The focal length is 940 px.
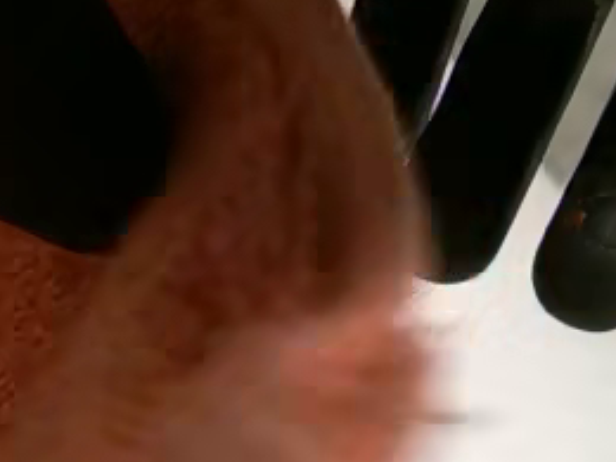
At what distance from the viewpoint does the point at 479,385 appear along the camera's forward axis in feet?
1.189

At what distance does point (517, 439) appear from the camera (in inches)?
13.96

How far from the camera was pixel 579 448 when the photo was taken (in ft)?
1.271

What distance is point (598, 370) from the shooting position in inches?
18.31

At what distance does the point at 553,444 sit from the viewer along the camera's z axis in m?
0.373

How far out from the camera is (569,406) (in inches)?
16.15

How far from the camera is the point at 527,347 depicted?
16.57 inches

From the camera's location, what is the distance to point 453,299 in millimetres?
399

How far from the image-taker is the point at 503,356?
1.299 feet
